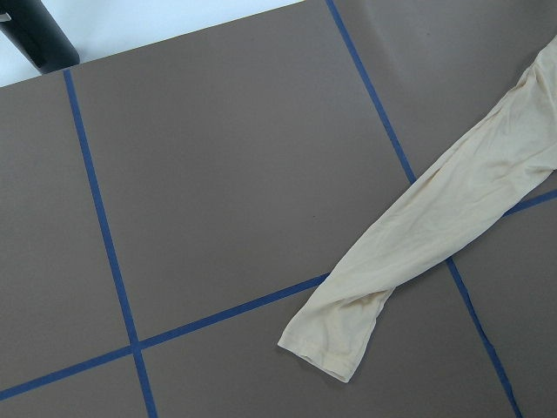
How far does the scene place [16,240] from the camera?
509 millimetres

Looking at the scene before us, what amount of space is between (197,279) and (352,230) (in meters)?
0.207

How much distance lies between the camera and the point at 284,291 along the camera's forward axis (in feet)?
1.649

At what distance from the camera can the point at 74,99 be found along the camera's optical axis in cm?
56.2

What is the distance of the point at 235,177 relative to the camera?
21.21 inches

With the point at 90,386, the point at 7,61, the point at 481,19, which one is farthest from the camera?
the point at 7,61

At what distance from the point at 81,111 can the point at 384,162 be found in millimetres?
421

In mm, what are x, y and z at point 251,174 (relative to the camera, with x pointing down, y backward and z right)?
(-49, -540, -37)

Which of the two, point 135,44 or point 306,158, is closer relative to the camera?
point 306,158

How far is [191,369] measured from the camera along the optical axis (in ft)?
1.561

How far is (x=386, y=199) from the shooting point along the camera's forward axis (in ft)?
1.760

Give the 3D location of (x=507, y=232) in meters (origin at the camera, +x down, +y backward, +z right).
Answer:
(0.028, -0.529, 0.299)

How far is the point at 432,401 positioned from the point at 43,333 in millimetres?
467

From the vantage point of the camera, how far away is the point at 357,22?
23.86 inches

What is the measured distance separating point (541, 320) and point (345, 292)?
9.78 inches

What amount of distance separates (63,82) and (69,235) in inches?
8.74

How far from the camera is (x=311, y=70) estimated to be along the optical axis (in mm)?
583

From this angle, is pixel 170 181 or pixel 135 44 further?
pixel 135 44

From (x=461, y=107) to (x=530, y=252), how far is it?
21.8 cm

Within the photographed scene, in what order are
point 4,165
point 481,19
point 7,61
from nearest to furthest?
point 4,165, point 481,19, point 7,61

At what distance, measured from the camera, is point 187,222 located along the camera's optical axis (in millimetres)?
521

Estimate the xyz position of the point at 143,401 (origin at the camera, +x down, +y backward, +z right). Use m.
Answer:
(0.218, -0.466, -0.156)

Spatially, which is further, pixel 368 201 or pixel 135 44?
pixel 135 44
